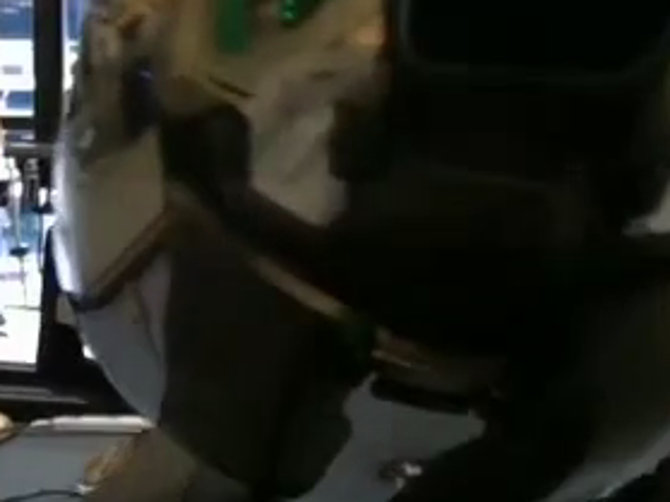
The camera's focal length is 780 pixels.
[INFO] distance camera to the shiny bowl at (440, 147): 6.7 cm.
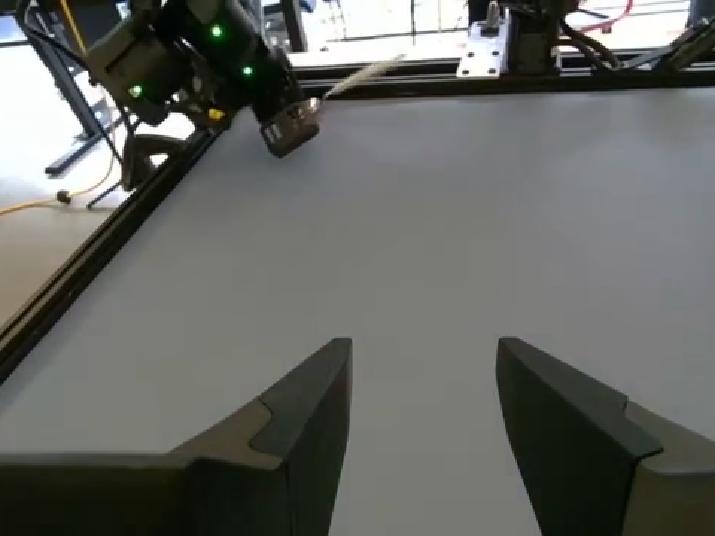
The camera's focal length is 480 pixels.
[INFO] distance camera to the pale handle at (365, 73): 61.4 cm.
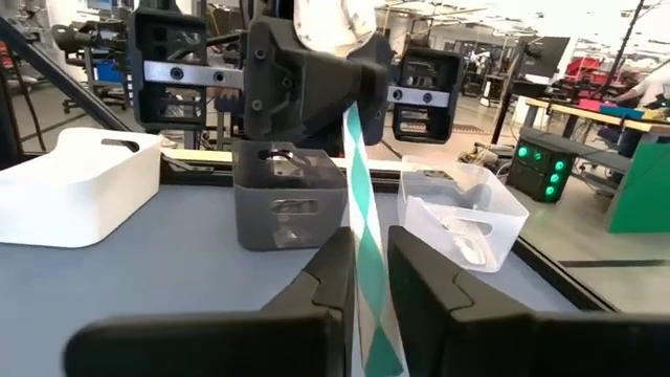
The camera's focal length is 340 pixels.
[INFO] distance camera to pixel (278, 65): 16.6 cm.
